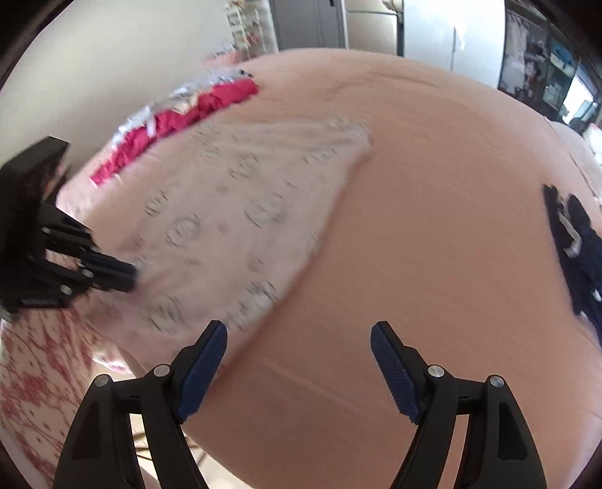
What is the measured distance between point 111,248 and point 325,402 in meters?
0.30

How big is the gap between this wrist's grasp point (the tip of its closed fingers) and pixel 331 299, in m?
0.05

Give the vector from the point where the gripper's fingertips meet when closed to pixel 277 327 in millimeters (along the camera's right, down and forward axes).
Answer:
(-18, 12, 36)

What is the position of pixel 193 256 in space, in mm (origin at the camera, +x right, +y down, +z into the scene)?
(-103, -5, 205)

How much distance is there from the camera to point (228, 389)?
0.14 meters

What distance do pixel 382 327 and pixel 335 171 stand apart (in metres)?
0.20

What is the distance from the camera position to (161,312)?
0.584 ft

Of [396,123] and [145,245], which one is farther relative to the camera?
[396,123]

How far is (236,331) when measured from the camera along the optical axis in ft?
0.54

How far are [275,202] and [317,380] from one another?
0.536ft

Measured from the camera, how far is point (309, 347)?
0.510ft

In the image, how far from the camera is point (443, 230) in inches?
7.54

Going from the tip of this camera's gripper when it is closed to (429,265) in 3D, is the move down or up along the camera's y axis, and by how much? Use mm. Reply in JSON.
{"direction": "up", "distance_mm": 33}

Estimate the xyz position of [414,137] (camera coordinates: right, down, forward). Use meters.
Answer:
(0.169, -0.184, 0.281)

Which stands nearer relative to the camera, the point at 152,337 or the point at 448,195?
the point at 152,337

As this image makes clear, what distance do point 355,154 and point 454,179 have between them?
13.0cm

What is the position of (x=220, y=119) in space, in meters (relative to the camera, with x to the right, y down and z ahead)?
(-0.164, -0.288, 0.389)

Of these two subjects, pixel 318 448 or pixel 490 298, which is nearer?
pixel 318 448

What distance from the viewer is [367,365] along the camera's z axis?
14.3 centimetres

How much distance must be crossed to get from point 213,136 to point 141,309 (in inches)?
10.88

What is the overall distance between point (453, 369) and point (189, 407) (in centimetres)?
16.6

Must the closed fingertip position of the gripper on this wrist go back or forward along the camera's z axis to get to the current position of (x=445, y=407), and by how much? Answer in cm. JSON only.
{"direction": "back", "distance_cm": 8.0}

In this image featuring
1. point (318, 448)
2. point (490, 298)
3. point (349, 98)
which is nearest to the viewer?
point (318, 448)

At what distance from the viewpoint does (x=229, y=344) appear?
0.528 feet

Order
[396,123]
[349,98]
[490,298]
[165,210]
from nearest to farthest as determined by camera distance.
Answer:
1. [490,298]
2. [165,210]
3. [396,123]
4. [349,98]

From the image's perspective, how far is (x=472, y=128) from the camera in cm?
30.0

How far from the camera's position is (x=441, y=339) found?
14.3 cm
